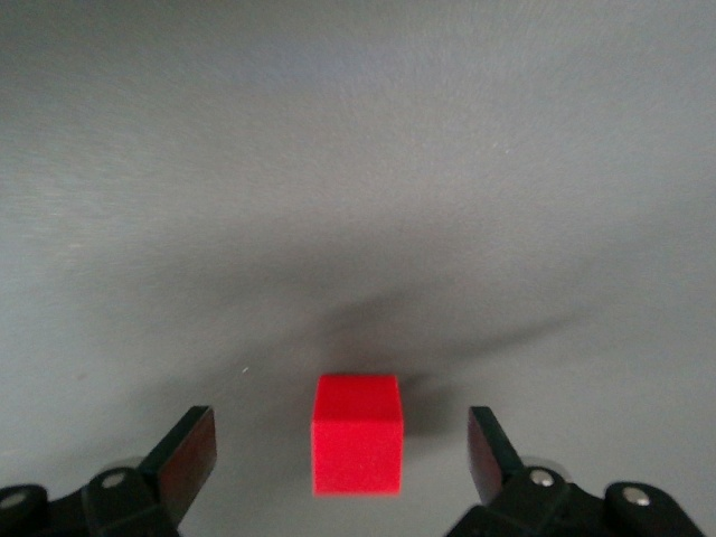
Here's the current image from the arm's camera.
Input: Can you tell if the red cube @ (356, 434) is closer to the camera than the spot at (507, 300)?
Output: yes
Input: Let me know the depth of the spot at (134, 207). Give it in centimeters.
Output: about 16.9 cm
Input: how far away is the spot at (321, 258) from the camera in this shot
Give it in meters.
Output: about 0.175 m
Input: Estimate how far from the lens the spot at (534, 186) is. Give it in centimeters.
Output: about 17.0 cm
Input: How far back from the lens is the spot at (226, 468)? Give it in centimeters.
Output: about 20.0 cm
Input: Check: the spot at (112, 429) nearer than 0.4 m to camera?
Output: yes
